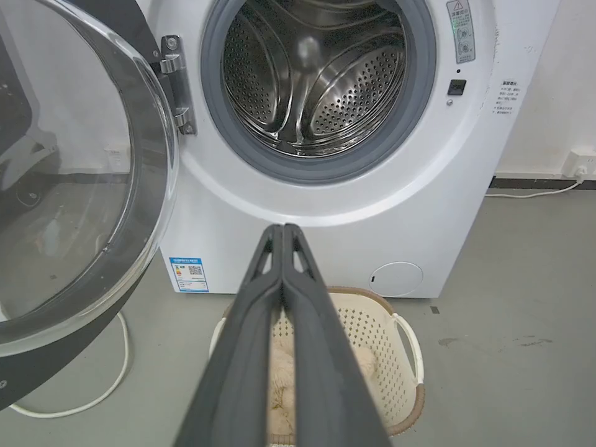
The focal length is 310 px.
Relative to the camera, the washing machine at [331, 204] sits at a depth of 563 millimeters.
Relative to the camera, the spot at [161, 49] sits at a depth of 411 millimeters.
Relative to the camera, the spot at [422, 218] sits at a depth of 560 millimeters.
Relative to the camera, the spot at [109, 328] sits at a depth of 657 millimeters.
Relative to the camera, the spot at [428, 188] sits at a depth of 520 millimeters.
